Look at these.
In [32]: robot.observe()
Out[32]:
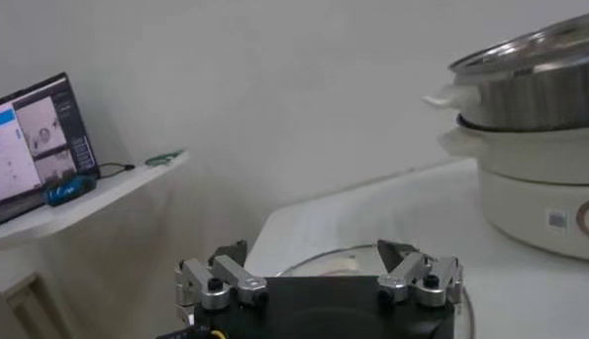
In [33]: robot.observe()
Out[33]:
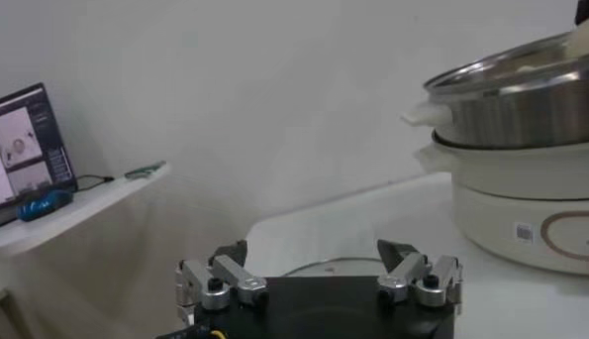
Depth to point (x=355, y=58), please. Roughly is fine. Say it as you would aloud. sixty-eight centimetres
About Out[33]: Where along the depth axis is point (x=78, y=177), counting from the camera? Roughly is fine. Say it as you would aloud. eighty-four centimetres
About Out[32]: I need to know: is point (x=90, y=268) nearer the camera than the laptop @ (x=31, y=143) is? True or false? false
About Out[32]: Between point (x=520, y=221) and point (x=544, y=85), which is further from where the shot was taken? point (x=520, y=221)
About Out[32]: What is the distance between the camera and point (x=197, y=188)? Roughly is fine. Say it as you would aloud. eighty-four centimetres
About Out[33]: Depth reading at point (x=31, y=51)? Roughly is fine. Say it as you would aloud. seventy-eight centimetres
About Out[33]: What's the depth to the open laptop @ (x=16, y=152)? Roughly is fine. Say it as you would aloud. seventy-three centimetres
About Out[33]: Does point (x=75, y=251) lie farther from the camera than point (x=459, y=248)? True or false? true
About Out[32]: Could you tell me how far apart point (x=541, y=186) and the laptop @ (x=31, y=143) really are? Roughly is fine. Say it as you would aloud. ninety-eight centimetres
